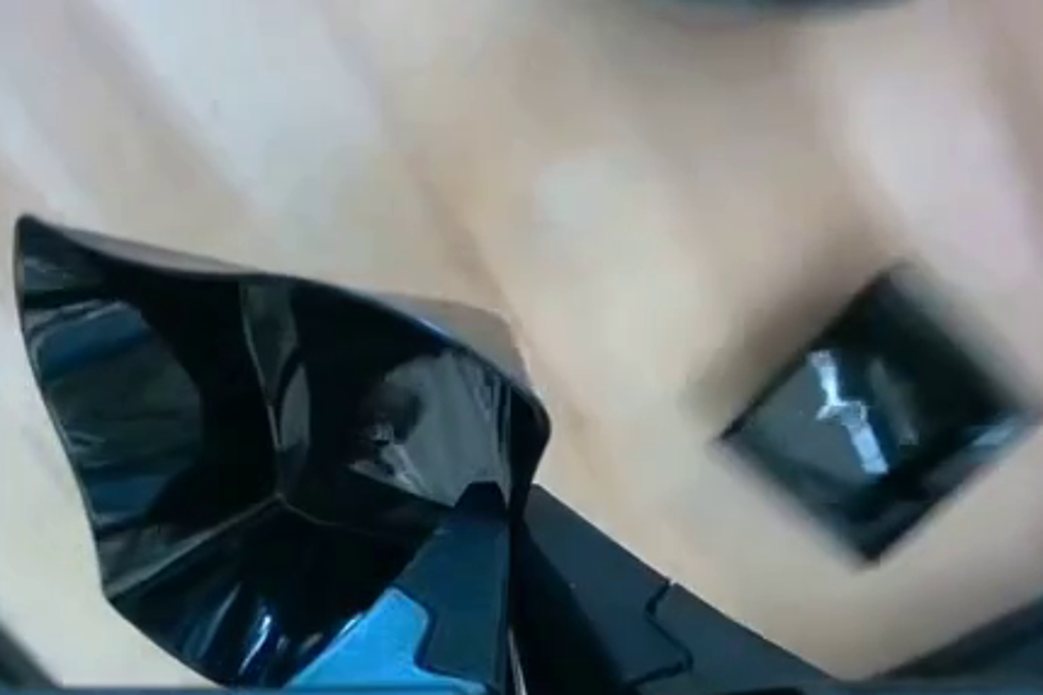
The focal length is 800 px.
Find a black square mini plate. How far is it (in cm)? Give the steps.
Position in the image: (886, 416)
Opposite edges: (800, 500), (962, 343)
Size in the image = sqrt((962 - 800)^2 + (500 - 343)^2) = 226 px
True size ≈ 5.5 cm
Distance = focal length * true size / size in the image = 800 * 5.5 / 226 = 19.5 cm
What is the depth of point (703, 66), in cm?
18.4
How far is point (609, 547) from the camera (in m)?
0.085
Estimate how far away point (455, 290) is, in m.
0.202
